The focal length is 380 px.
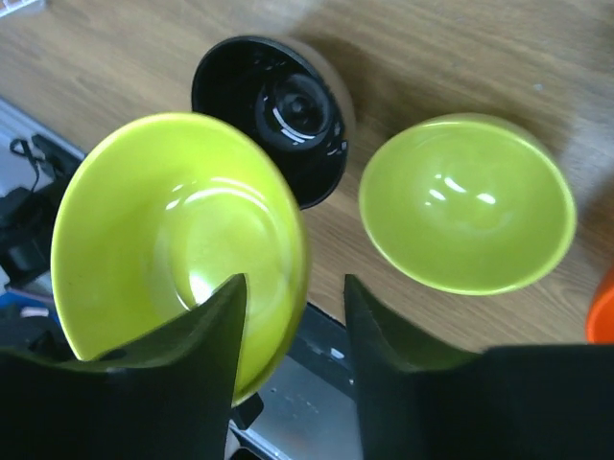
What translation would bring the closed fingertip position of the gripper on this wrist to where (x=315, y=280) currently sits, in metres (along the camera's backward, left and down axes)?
(-0.244, -0.012, 0.031)

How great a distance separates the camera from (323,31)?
238mm

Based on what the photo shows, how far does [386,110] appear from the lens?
25.0 centimetres

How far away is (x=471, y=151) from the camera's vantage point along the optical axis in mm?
212

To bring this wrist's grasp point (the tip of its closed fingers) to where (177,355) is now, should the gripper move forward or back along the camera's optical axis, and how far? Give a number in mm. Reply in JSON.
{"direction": "back", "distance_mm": 77}

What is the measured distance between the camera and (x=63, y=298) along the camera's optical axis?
0.151 meters

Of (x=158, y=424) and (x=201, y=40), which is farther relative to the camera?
(x=201, y=40)

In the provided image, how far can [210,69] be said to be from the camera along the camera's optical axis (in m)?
0.229

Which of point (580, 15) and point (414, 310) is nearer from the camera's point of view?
point (580, 15)

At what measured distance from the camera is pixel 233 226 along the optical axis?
0.169m

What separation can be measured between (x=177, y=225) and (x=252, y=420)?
6.04 inches

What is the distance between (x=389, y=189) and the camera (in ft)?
0.762

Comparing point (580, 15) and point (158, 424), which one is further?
point (580, 15)

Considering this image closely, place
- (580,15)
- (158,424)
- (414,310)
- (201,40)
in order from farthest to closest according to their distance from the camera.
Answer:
(414,310) > (201,40) > (580,15) > (158,424)

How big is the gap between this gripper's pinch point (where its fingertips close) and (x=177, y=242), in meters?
0.065

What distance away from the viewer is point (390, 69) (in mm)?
232

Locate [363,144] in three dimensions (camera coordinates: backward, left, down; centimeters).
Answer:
(-27.3, -3.9, -6.4)

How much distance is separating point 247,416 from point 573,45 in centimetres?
28.3

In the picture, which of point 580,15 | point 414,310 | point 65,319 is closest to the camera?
point 65,319

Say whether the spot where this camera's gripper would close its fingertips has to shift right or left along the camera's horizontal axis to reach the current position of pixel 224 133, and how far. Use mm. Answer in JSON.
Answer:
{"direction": "left", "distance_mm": 24}

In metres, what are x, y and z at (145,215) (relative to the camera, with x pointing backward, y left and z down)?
(-0.172, 0.075, -0.008)

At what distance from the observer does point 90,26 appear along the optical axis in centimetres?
33.4

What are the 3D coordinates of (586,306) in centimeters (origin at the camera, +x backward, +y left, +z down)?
(-26.2, -19.5, 5.2)

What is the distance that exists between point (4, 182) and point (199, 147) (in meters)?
0.699

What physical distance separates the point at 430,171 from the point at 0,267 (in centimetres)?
43.8

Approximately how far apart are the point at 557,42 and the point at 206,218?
0.194 meters

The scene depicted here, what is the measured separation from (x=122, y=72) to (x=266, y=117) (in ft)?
0.566
